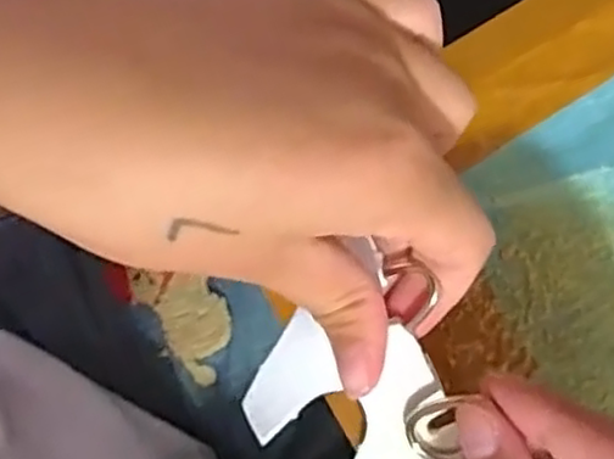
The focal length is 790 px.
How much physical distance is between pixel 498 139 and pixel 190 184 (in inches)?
5.58

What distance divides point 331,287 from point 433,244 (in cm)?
3.0

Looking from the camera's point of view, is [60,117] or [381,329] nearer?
[60,117]

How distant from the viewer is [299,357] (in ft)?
0.76

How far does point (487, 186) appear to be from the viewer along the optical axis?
10.65 inches

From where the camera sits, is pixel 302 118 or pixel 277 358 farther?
pixel 277 358

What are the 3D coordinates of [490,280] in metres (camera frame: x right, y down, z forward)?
(0.062, 0.018, 0.266)

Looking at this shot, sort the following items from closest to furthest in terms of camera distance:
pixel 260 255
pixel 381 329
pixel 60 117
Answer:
pixel 60 117, pixel 260 255, pixel 381 329

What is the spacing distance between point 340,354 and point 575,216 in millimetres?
105

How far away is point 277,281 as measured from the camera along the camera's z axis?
0.20 metres

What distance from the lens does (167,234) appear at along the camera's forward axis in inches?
6.75

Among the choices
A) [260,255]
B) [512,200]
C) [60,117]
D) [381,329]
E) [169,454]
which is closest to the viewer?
[60,117]

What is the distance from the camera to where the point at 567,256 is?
0.27m

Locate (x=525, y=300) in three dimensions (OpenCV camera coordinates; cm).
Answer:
(7.4, 2.4, 26.4)

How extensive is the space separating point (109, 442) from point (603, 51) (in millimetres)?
263

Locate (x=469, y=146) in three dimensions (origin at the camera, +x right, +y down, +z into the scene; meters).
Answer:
(0.057, -0.029, 0.272)

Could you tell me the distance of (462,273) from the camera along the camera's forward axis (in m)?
0.20

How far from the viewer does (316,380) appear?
0.23m

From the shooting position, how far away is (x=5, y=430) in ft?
1.12

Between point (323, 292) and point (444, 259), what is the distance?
0.03 m

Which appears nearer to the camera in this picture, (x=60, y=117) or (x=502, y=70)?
(x=60, y=117)

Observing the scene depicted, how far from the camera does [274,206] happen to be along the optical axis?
0.17m

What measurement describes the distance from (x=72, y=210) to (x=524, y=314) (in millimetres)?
157
